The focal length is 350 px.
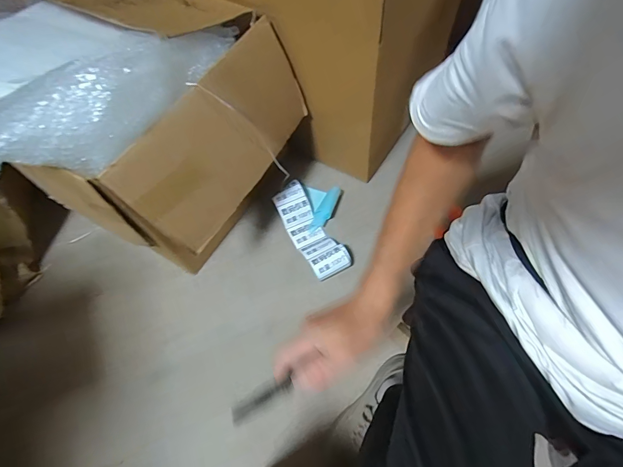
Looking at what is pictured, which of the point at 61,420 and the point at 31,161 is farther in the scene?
the point at 61,420

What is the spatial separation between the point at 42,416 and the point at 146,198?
1.826 feet

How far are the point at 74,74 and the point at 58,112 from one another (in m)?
0.052

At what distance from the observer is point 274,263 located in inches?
34.25

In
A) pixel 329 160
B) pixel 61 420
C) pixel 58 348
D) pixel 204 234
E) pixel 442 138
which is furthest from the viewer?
pixel 329 160

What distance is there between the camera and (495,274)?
415 millimetres

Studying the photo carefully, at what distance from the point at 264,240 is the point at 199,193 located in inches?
10.78

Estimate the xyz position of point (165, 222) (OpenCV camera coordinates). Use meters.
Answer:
(-0.253, -0.019, 0.612)

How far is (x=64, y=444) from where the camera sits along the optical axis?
0.708 metres

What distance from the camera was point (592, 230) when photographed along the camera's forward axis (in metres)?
0.228

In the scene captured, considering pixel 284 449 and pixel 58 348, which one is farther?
pixel 58 348

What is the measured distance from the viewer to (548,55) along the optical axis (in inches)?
7.50

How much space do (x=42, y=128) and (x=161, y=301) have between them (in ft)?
1.571

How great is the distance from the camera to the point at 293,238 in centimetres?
87.9

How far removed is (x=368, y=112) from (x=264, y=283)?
1.926 ft

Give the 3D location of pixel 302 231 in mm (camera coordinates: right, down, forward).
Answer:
(-22, -4, 884)

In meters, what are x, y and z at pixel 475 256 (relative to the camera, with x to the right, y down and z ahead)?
(0.193, 0.027, 0.416)

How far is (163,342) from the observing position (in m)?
0.791

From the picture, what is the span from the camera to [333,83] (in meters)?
0.929

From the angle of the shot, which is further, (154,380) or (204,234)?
(154,380)

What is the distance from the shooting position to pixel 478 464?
0.985 ft

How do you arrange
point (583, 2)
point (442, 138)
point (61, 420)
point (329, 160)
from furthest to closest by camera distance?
point (329, 160) → point (61, 420) → point (442, 138) → point (583, 2)

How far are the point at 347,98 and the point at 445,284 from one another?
703 mm
